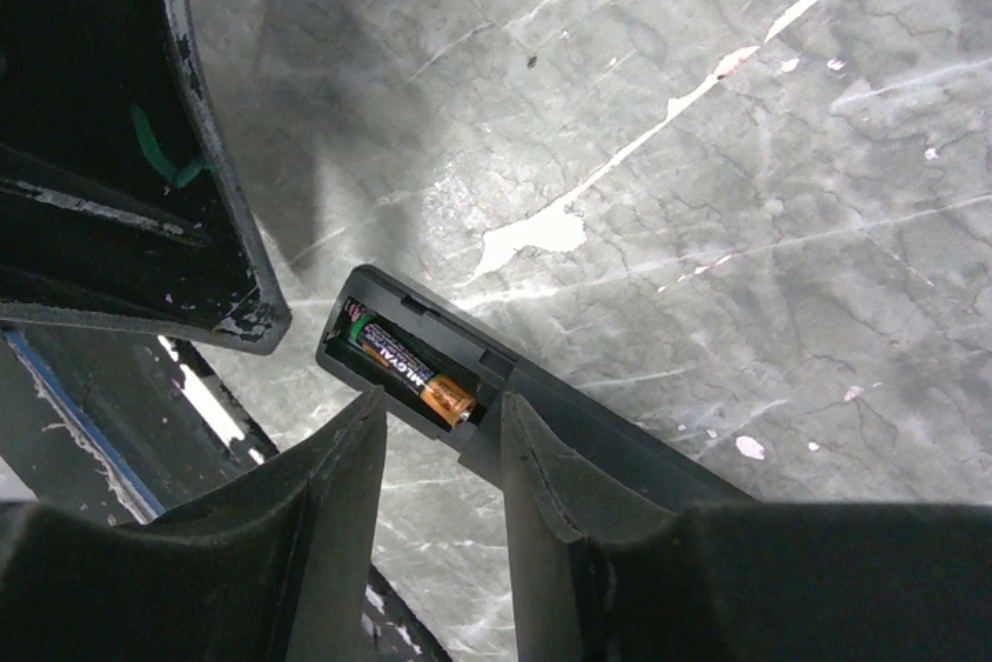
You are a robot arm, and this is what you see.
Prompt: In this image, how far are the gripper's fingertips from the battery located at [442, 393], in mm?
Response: 19

